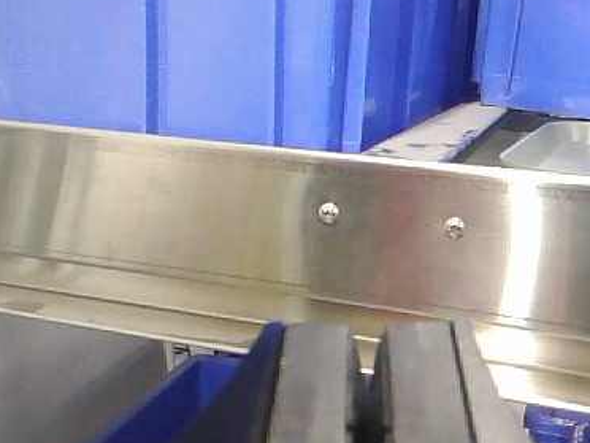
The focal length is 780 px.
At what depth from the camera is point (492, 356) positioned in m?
0.338

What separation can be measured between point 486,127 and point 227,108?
17.9 cm

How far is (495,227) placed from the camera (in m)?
0.315

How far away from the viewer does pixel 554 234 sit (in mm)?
305

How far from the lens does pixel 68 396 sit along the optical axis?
1.309 metres

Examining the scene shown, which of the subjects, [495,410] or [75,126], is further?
[75,126]

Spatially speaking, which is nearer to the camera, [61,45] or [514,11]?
[61,45]

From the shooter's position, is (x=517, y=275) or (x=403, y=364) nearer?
(x=403, y=364)

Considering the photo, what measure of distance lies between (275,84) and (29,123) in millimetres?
119

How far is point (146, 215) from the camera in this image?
1.214ft

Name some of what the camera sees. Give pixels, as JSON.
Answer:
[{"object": "steel shelf band", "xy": [184, 219]}]

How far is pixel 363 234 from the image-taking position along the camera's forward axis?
0.338 meters

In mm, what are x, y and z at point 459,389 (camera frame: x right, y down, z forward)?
(20, 20, 95)

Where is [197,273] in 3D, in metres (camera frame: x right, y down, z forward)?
(-0.045, 0.024, 0.370)

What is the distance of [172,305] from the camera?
1.238 ft

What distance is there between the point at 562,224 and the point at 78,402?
114.6 cm

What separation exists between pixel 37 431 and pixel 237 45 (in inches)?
40.38

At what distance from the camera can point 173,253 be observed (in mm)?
372
